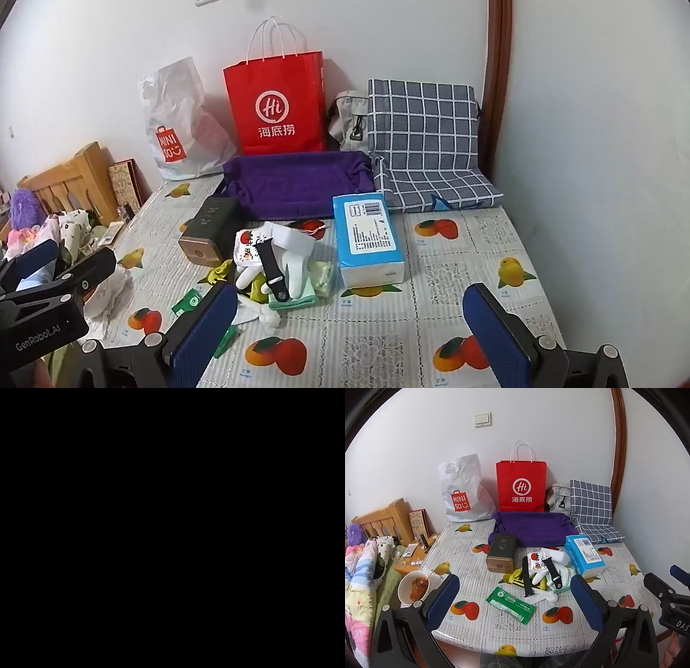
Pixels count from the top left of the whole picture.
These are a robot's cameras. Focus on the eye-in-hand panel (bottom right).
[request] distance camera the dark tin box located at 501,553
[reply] 38.2 cm
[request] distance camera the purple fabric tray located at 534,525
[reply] 60.1 cm
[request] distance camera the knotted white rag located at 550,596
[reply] 31.4 cm
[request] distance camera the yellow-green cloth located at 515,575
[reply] 36.6 cm
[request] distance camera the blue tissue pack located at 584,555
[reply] 37.1 cm
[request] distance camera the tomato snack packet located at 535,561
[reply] 36.0 cm
